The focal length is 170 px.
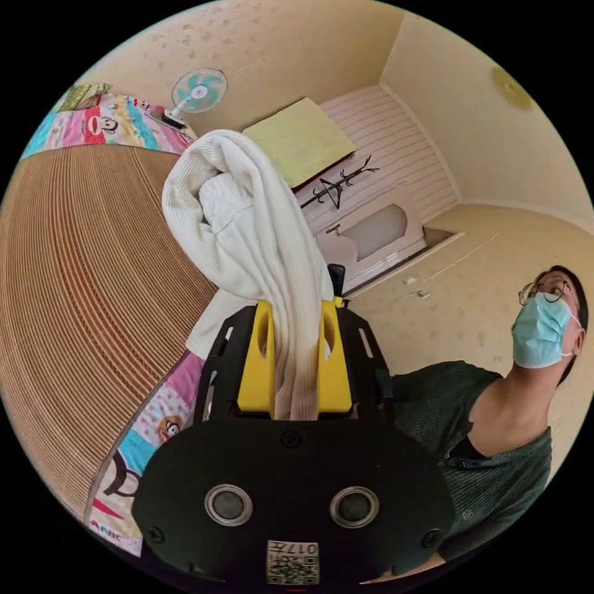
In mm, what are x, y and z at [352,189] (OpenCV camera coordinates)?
(708, -1536, 2009)

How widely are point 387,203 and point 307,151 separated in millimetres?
1273

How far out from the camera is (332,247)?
7.976ft

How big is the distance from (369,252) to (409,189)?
116.1 cm

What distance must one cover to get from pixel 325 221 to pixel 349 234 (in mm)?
394

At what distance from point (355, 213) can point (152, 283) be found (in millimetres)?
2456

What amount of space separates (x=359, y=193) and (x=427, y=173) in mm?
1179

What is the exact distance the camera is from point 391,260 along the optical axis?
2.479 meters

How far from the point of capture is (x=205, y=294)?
0.426 m

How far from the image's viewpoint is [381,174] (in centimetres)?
185.4

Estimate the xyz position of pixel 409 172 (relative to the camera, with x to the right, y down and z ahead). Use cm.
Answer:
(154.6, -185.2, 175.4)

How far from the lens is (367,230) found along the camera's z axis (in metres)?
2.265

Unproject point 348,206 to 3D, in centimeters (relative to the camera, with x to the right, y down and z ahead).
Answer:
(65.7, -131.7, 212.9)

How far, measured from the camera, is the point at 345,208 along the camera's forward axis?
2146mm

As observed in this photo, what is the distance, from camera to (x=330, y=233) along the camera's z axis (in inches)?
91.58

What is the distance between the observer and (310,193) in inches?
82.88

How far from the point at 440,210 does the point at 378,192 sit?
3.550 ft

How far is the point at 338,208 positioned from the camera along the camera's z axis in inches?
84.75
